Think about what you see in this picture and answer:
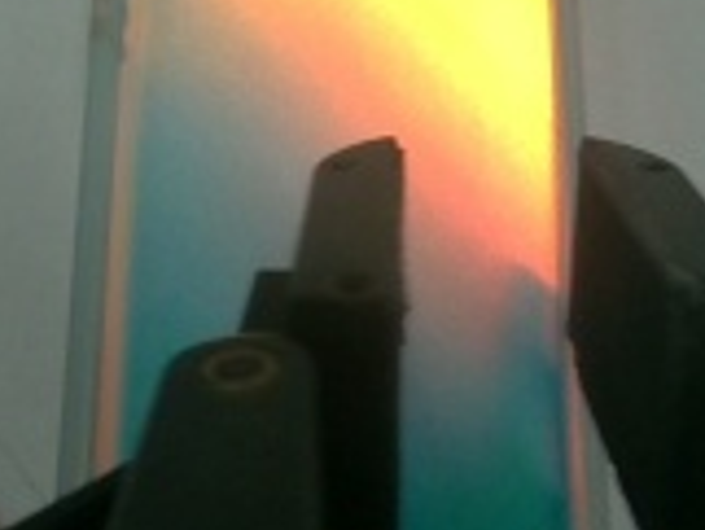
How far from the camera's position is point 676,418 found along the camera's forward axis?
0.075 m

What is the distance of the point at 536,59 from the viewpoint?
0.145 m

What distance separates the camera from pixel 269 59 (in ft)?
0.492

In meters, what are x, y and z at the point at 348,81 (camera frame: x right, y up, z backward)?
(-0.001, 0.029, -0.148)

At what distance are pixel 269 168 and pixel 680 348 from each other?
0.086m

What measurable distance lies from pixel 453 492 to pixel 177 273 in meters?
0.052

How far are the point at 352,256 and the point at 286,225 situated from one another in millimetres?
64

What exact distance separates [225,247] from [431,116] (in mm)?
37

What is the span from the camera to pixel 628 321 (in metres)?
0.083

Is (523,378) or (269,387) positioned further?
(523,378)

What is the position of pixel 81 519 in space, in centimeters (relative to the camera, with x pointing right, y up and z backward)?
(-1.9, -1.8, -7.0)

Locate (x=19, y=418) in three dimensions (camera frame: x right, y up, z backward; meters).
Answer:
(-0.049, -0.022, -0.147)

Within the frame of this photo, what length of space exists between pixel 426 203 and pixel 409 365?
0.024 metres

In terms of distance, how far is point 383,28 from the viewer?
5.84 inches

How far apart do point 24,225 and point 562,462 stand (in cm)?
8.9

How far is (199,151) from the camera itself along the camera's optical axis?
0.490 ft

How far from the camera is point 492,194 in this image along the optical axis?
14.2 centimetres

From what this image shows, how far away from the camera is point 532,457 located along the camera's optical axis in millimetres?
137

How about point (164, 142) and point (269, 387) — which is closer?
point (269, 387)

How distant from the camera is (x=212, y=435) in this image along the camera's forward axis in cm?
6.6
